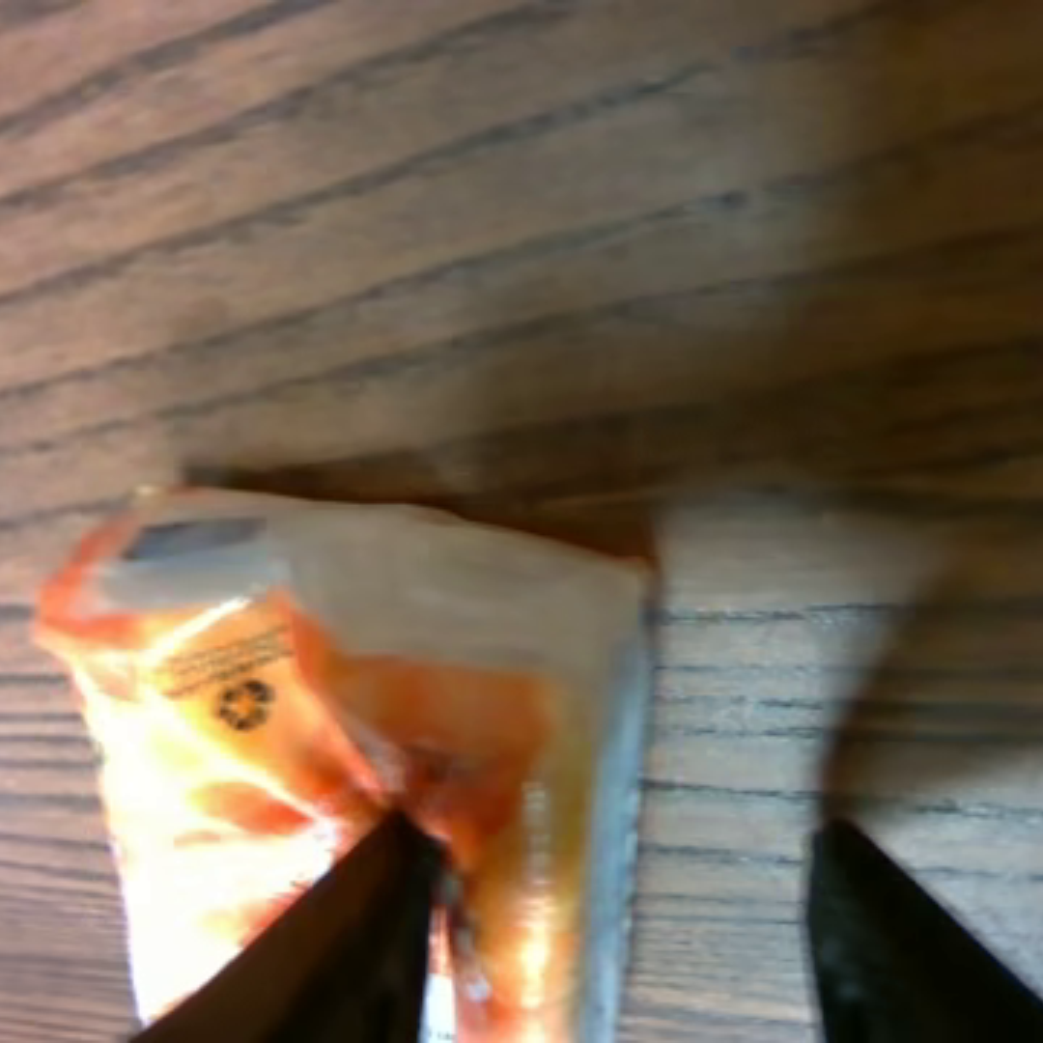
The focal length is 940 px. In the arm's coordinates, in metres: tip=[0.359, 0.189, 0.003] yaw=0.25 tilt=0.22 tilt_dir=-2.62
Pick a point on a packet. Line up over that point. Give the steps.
Packet: at (343, 662)
Spot straight below the gripper: (627, 862)
Offset right in the picture ≈ -0.025 m
Offset up in the picture ≈ 0.025 m
Picture right, in the arm's axes = (cos(yaw), sin(yaw)) = (cos(0.25), sin(0.25)) = (0.969, 0.247)
Picture up, in the arm's axes = (-sin(yaw), cos(yaw)) = (-0.247, 0.969)
Move = offset right × picture right + offset up × picture up = -0.025 × (0.969, 0.247) + 0.025 × (-0.247, 0.969) = (-0.030, 0.018) m
Target = tip + move = (0.359, 0.189) + (-0.030, 0.018) = (0.329, 0.207) m
Distance to move = √((-0.030)² + 0.018²) = 0.035 m
Lined up before moving (within 0.02 m)? 0.035 ≥ 0.02, so no
